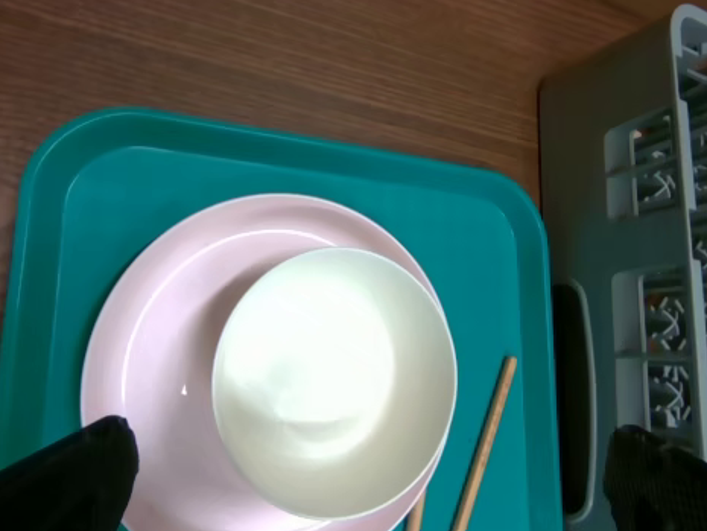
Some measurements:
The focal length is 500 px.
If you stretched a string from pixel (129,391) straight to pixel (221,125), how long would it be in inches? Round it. 5in.
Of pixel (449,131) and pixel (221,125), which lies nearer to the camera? Pixel (221,125).
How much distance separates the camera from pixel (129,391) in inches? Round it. 9in.
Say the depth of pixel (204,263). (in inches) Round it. 10in.
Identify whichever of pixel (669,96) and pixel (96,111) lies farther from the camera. Pixel (669,96).
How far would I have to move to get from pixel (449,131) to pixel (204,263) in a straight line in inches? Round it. 7in.
